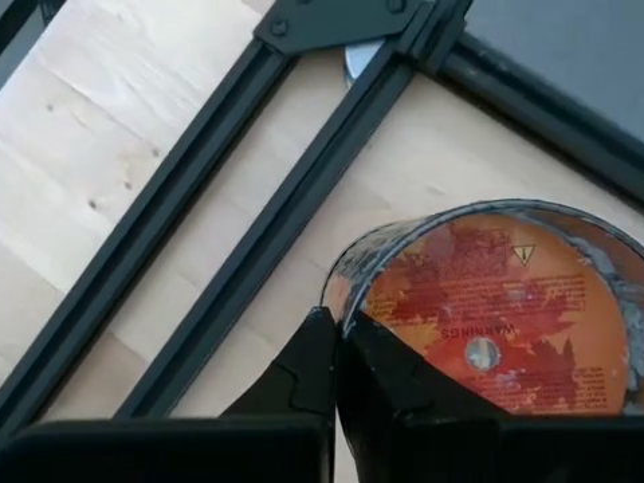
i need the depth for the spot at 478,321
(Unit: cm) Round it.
13 cm
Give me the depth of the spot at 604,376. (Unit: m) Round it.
0.13 m
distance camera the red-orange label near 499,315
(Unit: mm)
128 mm
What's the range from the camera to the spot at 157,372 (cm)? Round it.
20 cm
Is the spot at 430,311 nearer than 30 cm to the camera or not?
yes
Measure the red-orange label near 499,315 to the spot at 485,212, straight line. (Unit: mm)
30 mm
